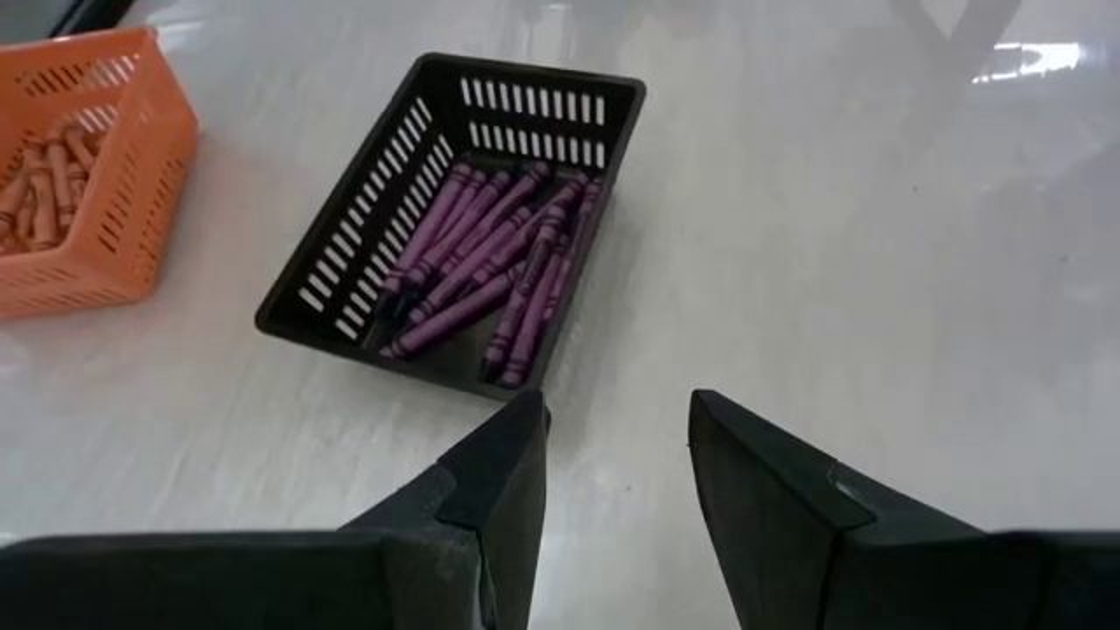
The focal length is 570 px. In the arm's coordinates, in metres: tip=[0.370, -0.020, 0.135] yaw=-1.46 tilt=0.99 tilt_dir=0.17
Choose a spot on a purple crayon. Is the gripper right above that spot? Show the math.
Purple crayon: at (538, 172)
Spot straight below the gripper: (624, 565)
Error right in the picture ≈ -0.033 m
Error up in the picture ≈ 0.186 m
Picture right, in the arm's axes = (cos(yaw), sin(yaw)) = (cos(-1.46), sin(-1.46)) = (0.111, -0.994)
Picture up, in the arm's axes = (-sin(yaw), cos(yaw)) = (0.994, 0.111)
Move = error right × picture right + error up × picture up = -0.033 × (0.111, -0.994) + 0.186 × (0.994, 0.111) = (0.181, 0.053) m
New position = tip + move = (0.370, -0.020) + (0.181, 0.053) = (0.551, 0.033) m
Distance to move = √(0.181² + 0.053²) = 0.189 m
Lined up (within 0.02 m)? 0.189 ≥ 0.02, so no
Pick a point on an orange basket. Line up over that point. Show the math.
Orange basket: at (95, 81)
Spot straight below the gripper: (624, 565)
Error right in the picture ≈ -0.278 m
Error up in the picture ≈ 0.244 m
Picture right, in the arm's axes = (cos(yaw), sin(yaw)) = (cos(-1.46), sin(-1.46)) = (0.111, -0.994)
Picture up, in the arm's axes = (-sin(yaw), cos(yaw)) = (0.994, 0.111)
Move = error right × picture right + error up × picture up = -0.278 × (0.111, -0.994) + 0.244 × (0.994, 0.111) = (0.212, 0.303) m
New position = tip + move = (0.370, -0.020) + (0.212, 0.303) = (0.582, 0.283) m
Distance to move = √(0.212² + 0.303²) = 0.370 m
Already lined up (within 0.02 m)? 0.370 ≥ 0.02, so no
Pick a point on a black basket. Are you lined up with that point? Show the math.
Black basket: at (480, 112)
Spot straight below the gripper: (624, 565)
Error right in the picture ≈ -0.059 m
Error up in the picture ≈ 0.209 m
Picture right, in the arm's axes = (cos(yaw), sin(yaw)) = (cos(-1.46), sin(-1.46)) = (0.111, -0.994)
Picture up, in the arm's axes = (-sin(yaw), cos(yaw)) = (0.994, 0.111)
Move = error right × picture right + error up × picture up = -0.059 × (0.111, -0.994) + 0.209 × (0.994, 0.111) = (0.201, 0.082) m
New position = tip + move = (0.370, -0.020) + (0.201, 0.082) = (0.571, 0.062) m
Distance to move = √(0.201² + 0.082²) = 0.217 m
Lined up (within 0.02 m)? 0.217 ≥ 0.02, so no
